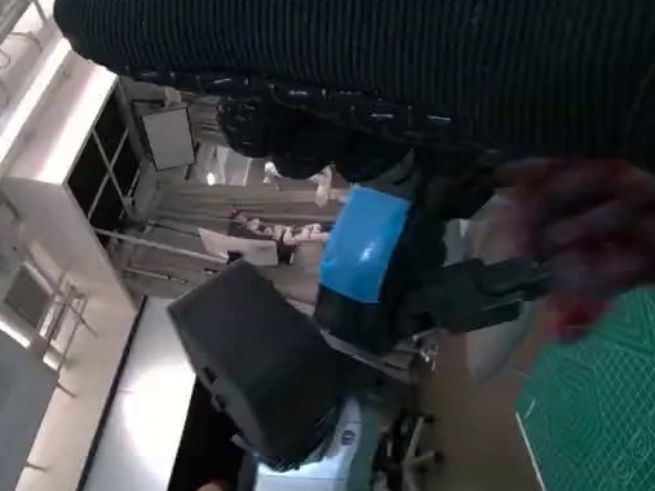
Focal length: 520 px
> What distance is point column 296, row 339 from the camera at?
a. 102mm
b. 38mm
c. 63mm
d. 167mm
d
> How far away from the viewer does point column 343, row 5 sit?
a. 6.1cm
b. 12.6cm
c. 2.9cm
a
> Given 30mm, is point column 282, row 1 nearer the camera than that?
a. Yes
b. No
b
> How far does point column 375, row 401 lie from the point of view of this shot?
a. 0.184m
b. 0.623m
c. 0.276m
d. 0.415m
a
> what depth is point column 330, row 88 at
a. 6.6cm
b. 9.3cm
a
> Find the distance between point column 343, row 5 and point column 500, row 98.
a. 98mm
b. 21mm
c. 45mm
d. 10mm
b
